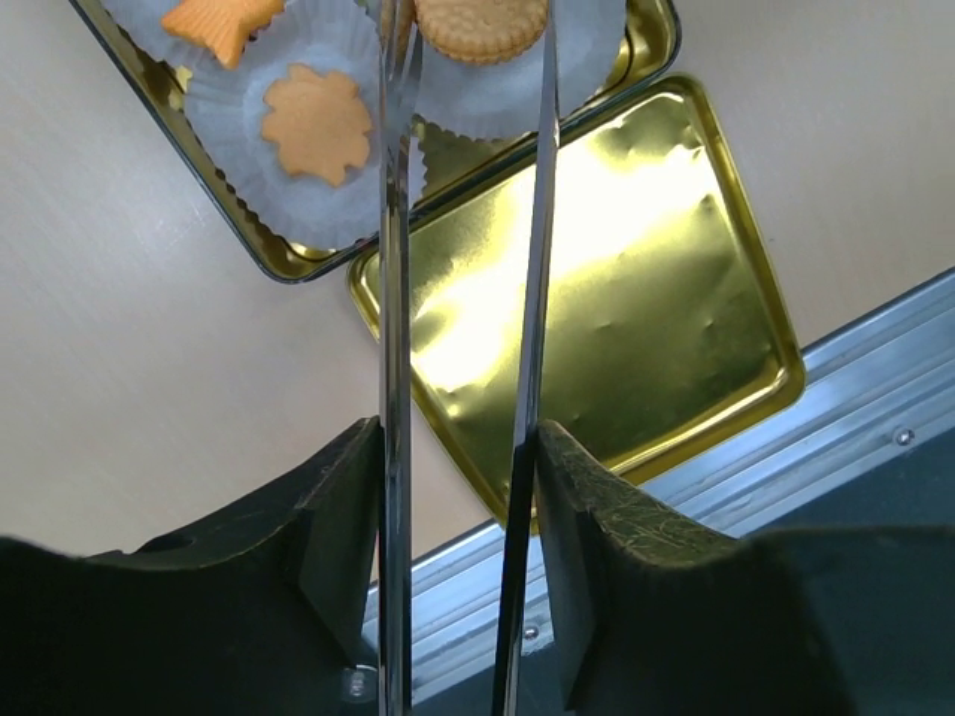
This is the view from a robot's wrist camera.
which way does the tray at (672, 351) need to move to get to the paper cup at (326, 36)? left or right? left
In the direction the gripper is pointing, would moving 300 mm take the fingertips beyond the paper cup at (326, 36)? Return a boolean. true
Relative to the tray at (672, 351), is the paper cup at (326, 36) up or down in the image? up
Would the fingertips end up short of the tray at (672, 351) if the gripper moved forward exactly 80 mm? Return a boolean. true
